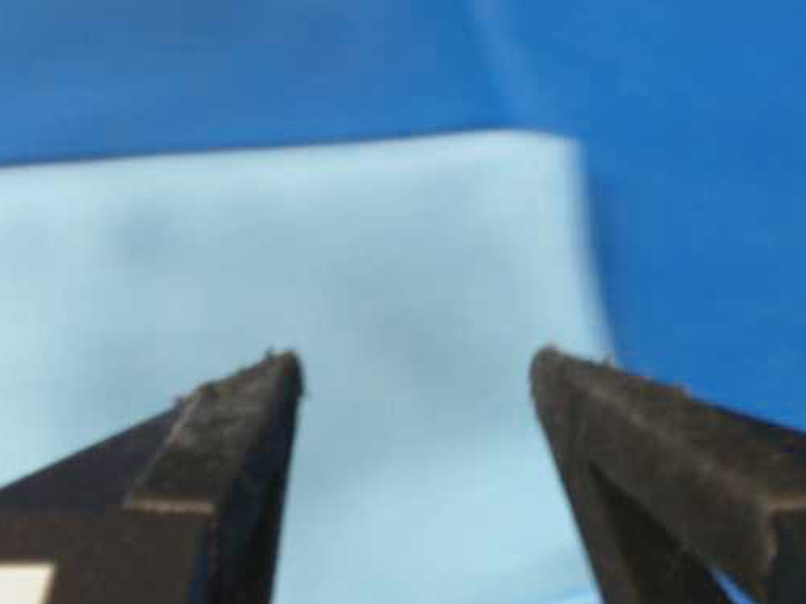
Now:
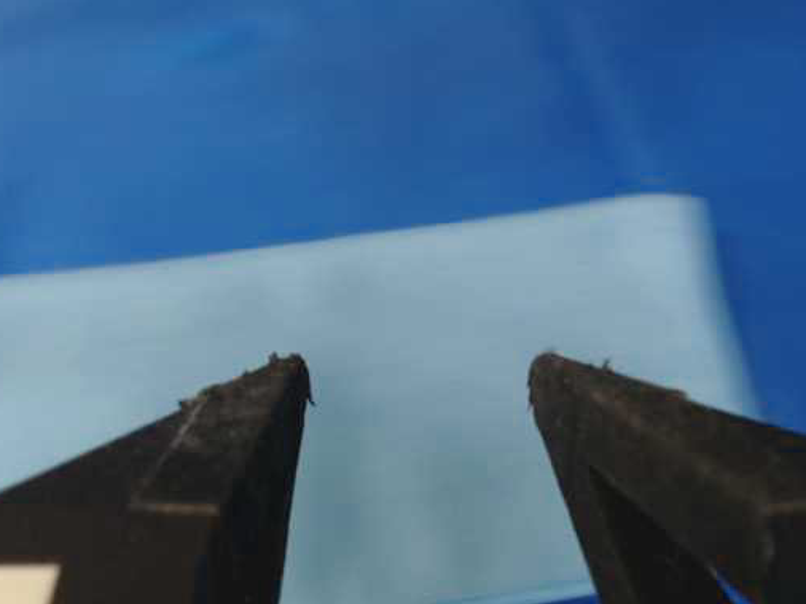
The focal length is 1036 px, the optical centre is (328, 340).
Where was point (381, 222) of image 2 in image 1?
[224, 139]
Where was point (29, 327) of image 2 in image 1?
out of view
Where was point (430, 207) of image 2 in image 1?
[287, 124]
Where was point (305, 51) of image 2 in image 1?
out of view
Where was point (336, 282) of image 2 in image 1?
[162, 223]
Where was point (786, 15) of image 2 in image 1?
out of view
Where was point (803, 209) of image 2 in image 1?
[720, 170]
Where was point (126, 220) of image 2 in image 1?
out of view
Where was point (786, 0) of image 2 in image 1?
out of view
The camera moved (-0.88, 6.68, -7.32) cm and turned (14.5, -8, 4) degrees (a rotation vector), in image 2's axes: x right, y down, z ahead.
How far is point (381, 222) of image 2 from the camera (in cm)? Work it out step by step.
Same point in image 1: (224, 139)
Lens distortion: small
Corrected for the turn = (224, 139) rotated by (-14.5, 8, -4) degrees = (366, 407)
Disparity in y = 407 - 222 = 185 px
Pixels from centre = 407 - 340 = 67 px
Depth = (focal length · move down - pixels from centre · move ahead) / disparity = (1036 · 6.68 - 67 · (-7.32)) / 185 = (6920.48 - (-490.44)) / 185 = 7410.92 / 185 = 40.1 cm
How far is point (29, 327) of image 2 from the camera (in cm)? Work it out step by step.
Same point in image 1: out of view, so can't triangulate
Estimated depth ≈ 36.5 cm
